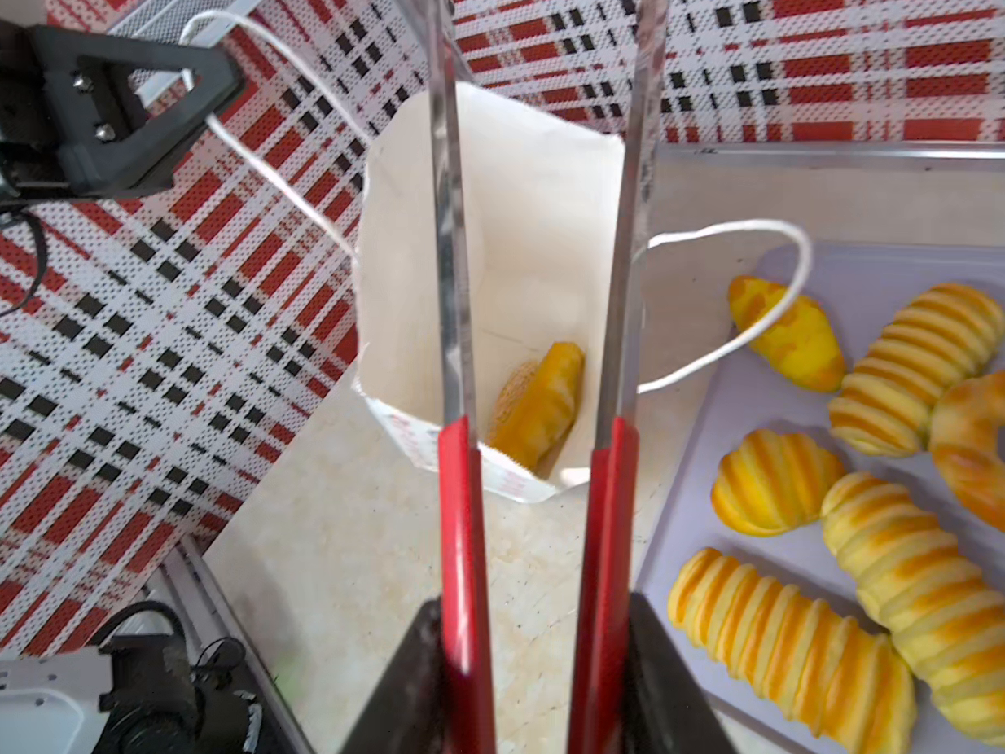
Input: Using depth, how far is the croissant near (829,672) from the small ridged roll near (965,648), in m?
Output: 0.068 m
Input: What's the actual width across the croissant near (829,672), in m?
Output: 0.062 m
